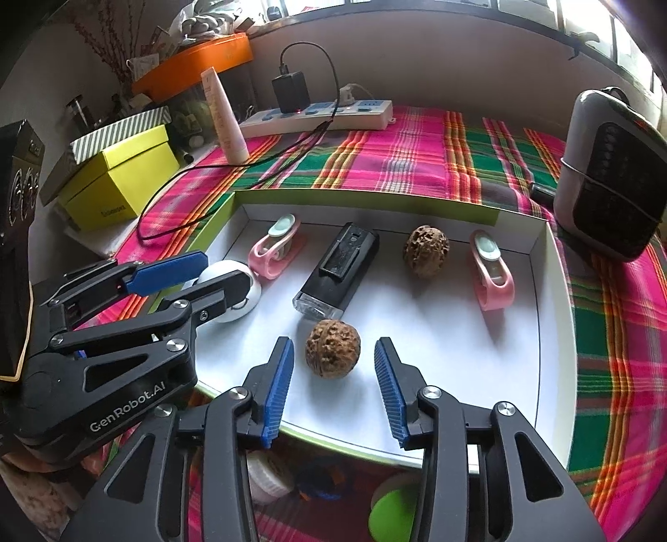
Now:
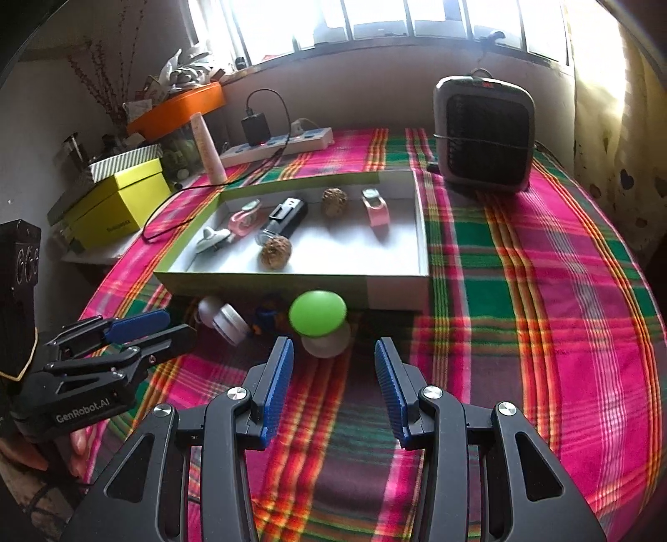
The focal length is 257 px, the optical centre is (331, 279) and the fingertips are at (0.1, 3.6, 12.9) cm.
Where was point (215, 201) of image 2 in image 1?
[229, 205]
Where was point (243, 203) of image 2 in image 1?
[271, 215]
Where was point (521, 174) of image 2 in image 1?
[642, 247]
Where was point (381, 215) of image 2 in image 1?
[505, 297]
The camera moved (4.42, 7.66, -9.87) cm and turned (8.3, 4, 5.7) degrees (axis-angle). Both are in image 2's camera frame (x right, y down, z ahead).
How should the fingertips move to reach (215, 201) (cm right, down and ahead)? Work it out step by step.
Same point in image 1: (229, 205)
Lens distortion: too large to triangulate
Depth by eye ≈ 29.1 cm
Right of the camera ≈ -14.7 cm
Down from the camera ≈ -9.9 cm
Offset = (right, down, depth) - fingertips = (-14.7, -9.9, 29.1) - (0.1, 3.6, 12.9) = (-14.8, -13.5, 16.2) cm
Between the fingers? no
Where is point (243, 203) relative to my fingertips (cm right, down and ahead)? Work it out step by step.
Same point in image 1: (271, 215)
Lens distortion: too large to triangulate
Depth by eye ≈ 30.3 cm
Right of the camera ≈ -11.2 cm
Down from the camera ≈ -9.7 cm
Offset = (right, down, depth) - fingertips = (-11.2, -9.7, 30.3) - (0.1, 3.6, 12.9) = (-11.3, -13.3, 17.4) cm
Between the fingers? no
